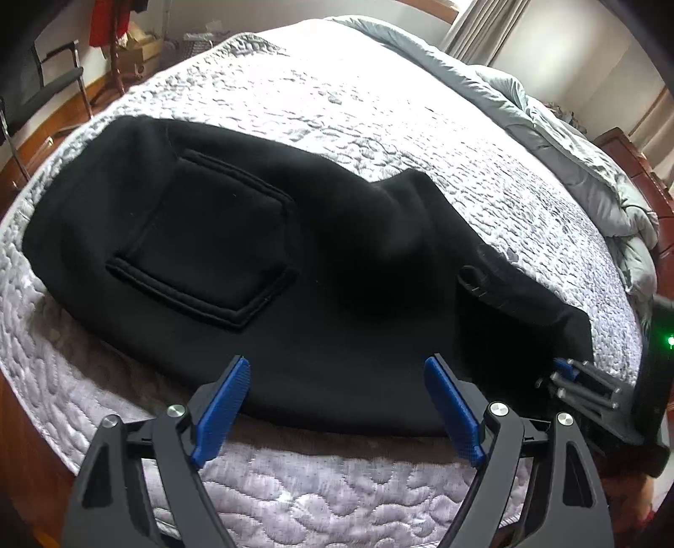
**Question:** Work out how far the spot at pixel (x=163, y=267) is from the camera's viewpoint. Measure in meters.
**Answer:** About 0.13 meters.

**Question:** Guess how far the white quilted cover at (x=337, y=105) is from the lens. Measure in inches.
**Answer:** About 12 inches.

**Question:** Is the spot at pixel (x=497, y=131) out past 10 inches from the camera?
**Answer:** Yes.

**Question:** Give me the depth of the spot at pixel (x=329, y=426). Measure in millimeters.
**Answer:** About 127 millimeters.

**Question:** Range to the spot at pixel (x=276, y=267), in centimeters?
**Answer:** About 15 centimeters.

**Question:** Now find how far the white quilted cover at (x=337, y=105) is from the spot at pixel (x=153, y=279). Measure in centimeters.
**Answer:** About 34 centimeters.

